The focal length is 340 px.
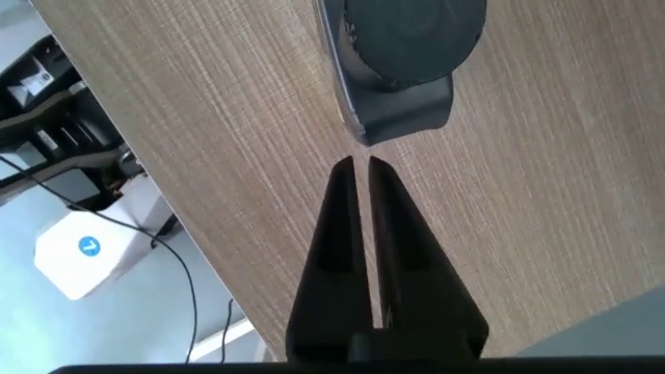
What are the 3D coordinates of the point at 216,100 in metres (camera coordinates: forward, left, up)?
(0.211, 0.072, 0.054)

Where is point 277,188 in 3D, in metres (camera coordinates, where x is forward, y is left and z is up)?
(0.226, 0.036, -0.001)

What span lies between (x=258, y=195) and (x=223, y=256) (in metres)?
0.051

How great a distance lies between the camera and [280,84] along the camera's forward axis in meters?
0.210

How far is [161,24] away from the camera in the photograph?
20.0 centimetres

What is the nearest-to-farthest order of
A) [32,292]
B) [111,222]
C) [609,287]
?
[609,287] < [111,222] < [32,292]

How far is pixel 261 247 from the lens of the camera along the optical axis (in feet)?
0.774

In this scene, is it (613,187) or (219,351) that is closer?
(613,187)

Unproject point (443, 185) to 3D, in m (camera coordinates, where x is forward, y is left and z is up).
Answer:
(0.228, -0.075, 0.001)

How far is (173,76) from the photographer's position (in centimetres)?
20.7

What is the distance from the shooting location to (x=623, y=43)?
0.690ft

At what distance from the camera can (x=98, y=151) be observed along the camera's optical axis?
741 millimetres

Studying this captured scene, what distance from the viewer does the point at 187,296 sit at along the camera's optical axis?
109.3cm

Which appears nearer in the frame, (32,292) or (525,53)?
(525,53)

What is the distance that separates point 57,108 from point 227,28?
2.348 feet

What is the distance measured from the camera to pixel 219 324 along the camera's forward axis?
43.79 inches

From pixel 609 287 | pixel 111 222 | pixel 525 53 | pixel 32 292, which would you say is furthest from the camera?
pixel 32 292

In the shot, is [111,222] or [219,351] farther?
[219,351]

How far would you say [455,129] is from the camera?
0.219 metres

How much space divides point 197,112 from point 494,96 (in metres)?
0.188

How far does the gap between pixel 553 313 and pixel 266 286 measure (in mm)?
217

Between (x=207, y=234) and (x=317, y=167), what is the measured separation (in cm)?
8.9

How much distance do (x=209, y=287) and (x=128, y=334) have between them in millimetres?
332
